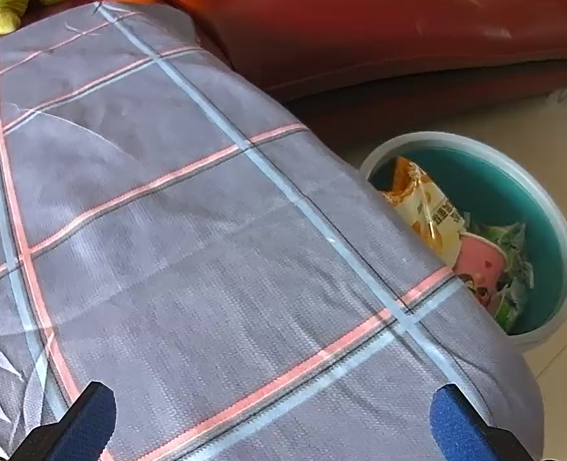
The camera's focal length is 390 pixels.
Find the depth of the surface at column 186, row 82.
~31.2 cm
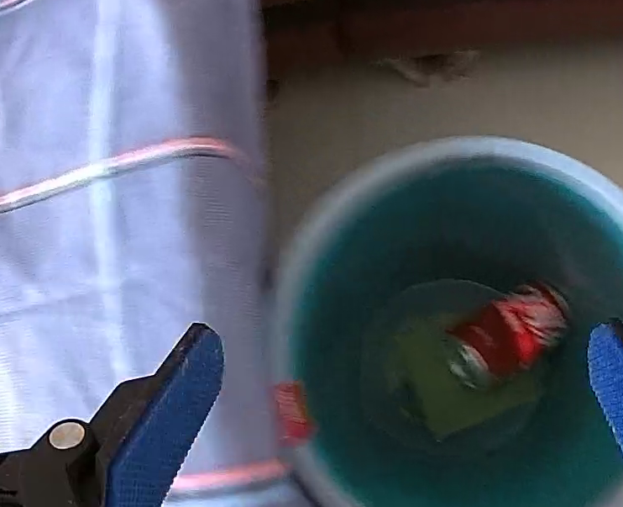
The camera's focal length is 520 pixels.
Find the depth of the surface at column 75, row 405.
~21.4 cm
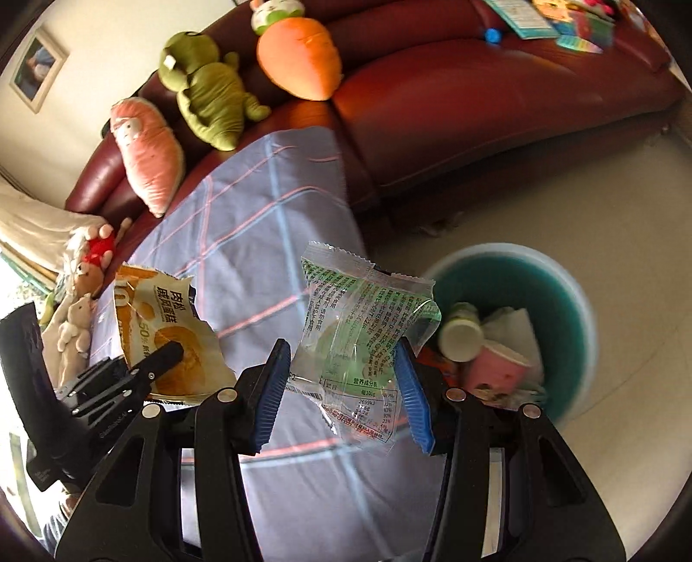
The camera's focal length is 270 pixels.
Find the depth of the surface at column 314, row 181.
~37.5 cm
